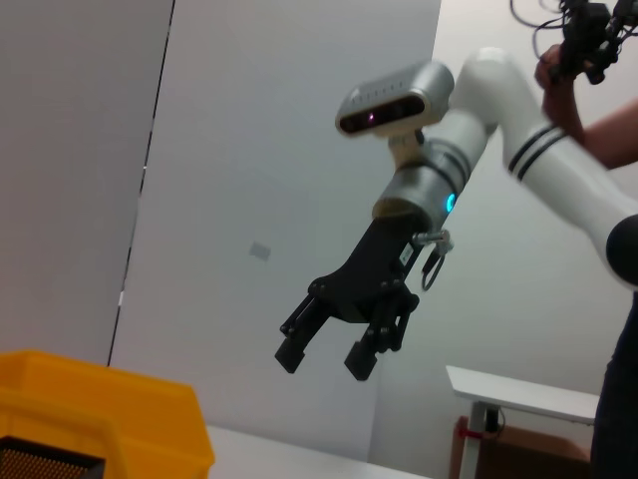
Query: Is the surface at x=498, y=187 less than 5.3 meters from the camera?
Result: yes
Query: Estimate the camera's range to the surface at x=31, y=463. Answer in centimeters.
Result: 39.4 centimeters
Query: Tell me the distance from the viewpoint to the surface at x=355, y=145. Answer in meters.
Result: 0.874 meters
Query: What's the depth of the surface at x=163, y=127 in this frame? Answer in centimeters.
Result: 92.3 centimeters
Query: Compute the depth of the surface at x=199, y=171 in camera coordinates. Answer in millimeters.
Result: 910 millimeters
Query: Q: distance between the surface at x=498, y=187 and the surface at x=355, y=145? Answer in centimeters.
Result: 207.2 centimeters
